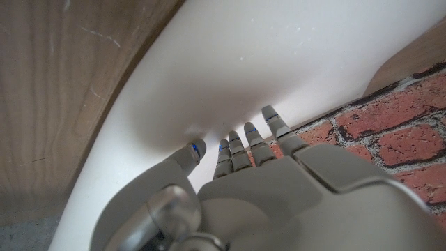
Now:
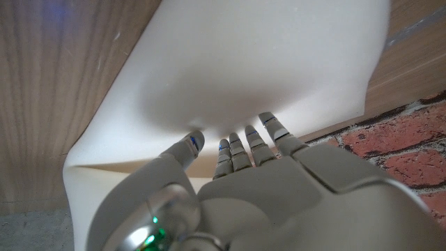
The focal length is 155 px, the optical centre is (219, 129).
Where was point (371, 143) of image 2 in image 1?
[365, 122]
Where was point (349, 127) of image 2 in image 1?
[343, 108]
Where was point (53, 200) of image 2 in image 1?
[38, 209]
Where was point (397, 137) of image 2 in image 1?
[390, 114]
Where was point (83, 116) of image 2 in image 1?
[50, 114]
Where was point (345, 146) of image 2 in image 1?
[340, 128]
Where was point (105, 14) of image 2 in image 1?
out of view
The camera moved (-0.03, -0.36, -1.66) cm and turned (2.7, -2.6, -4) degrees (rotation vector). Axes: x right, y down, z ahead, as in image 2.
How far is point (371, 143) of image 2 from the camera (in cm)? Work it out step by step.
In image 1: (365, 122)
Lens distortion: small
Without the rotation = (365, 122) rotated by (-2.7, 2.6, 4) degrees = (379, 140)
Shift in x = 379 - 371 = 8 px, too small to triangulate
Estimated depth ≈ 34.2 cm
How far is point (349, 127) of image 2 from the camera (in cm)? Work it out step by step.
In image 1: (343, 108)
Lens distortion: small
Without the rotation = (343, 108) rotated by (-2.7, 2.6, 4) degrees = (355, 124)
Shift in x = 355 - 349 = 6 px, too small to triangulate
Estimated depth ≈ 36.8 cm
